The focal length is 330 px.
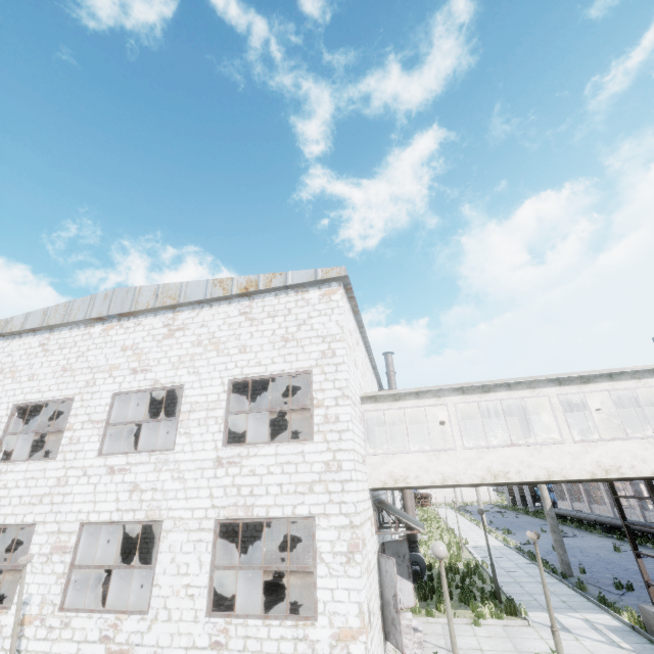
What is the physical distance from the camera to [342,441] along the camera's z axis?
9.10m

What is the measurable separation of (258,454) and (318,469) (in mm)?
1866

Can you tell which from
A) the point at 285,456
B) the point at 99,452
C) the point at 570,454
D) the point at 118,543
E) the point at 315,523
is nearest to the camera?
the point at 315,523

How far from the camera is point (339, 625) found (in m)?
7.43

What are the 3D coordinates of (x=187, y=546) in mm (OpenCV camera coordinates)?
(-3796, 5965, 8898)

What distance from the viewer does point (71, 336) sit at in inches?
524

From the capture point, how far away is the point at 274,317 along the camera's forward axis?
11398 mm

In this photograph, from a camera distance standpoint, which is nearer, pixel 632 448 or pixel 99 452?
pixel 632 448

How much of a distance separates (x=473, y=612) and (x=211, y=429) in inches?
488

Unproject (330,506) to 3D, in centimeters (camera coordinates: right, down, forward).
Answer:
(9, 466, 849)

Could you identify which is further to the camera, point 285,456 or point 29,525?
point 29,525

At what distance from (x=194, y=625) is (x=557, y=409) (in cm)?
1193

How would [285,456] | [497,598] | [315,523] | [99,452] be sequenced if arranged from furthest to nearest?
1. [497,598]
2. [99,452]
3. [285,456]
4. [315,523]

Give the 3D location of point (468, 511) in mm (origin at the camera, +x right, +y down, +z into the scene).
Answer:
(23521, 30653, 54344)

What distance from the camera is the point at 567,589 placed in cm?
1491

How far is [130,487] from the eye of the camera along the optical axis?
9.98m

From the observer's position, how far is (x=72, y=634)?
8641mm

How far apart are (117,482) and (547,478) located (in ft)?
43.1

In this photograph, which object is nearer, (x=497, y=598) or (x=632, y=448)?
(x=632, y=448)

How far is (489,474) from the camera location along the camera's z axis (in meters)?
10.2

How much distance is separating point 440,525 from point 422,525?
98.5ft

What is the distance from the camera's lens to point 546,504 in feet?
59.4

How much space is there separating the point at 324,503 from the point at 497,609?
10.4 m
